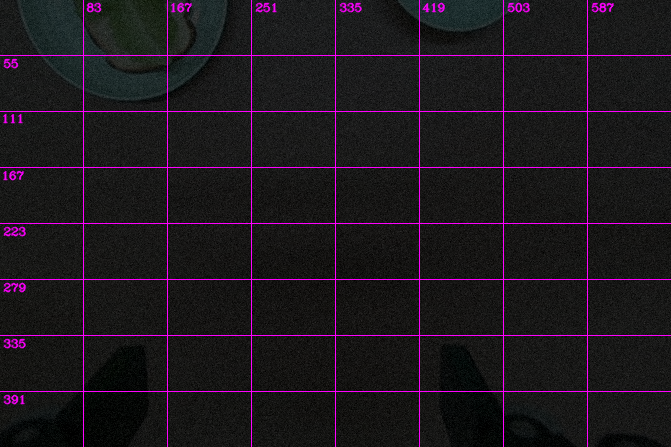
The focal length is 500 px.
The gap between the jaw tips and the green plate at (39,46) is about 17.6 inches.
